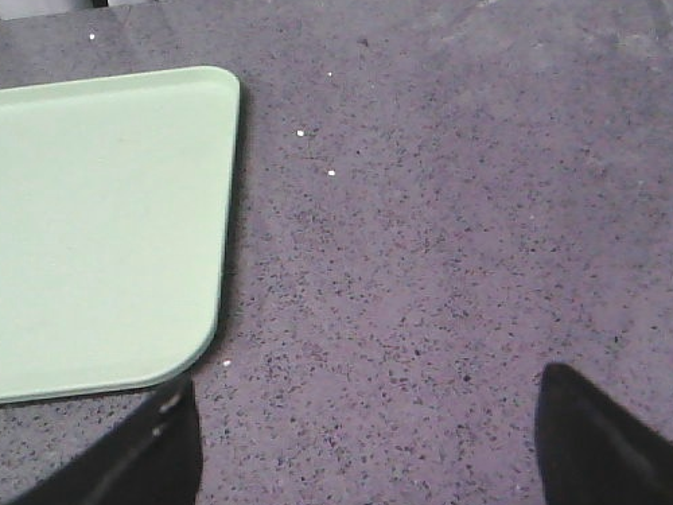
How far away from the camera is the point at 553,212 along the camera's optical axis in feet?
1.226

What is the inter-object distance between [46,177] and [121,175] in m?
0.051

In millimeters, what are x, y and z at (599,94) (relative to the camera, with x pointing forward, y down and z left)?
(437, -105, -176)

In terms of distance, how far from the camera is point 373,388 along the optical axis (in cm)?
31.6

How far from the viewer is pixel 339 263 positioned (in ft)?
1.215

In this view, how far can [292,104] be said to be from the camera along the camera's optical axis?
1.560 feet

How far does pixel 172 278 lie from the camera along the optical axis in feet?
1.230

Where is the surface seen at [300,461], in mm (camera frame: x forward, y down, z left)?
(297, 92, 16)

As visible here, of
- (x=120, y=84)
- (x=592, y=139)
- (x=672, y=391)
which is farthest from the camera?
(x=120, y=84)

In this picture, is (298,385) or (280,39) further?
(280,39)

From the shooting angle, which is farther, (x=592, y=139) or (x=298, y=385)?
(x=592, y=139)

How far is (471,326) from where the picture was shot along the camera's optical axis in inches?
13.04

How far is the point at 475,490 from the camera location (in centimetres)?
27.8

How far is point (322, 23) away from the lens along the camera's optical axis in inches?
21.47

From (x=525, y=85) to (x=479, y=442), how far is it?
267 millimetres

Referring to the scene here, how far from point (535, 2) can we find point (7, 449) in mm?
475

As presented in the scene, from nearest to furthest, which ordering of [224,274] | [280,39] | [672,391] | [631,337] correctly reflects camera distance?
1. [672,391]
2. [631,337]
3. [224,274]
4. [280,39]

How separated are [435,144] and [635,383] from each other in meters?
0.195

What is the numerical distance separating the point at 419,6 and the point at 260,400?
14.56 inches

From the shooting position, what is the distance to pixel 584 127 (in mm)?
418

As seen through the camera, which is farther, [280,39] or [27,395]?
[280,39]

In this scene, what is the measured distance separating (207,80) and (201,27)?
0.304 feet

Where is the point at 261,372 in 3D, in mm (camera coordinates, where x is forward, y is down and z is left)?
(330, 59, 37)
